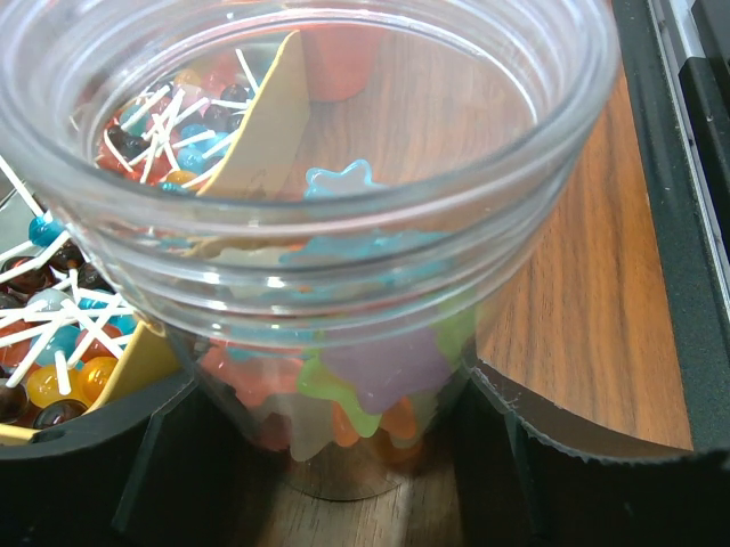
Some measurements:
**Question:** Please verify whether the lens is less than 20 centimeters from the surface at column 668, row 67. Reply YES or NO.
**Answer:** NO

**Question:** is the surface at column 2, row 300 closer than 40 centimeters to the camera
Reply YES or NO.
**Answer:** YES

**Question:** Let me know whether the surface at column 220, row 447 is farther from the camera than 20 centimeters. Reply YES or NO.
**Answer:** NO

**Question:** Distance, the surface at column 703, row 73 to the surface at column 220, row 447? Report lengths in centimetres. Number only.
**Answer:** 31.4

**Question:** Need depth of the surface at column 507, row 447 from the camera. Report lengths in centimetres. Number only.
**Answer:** 8.2

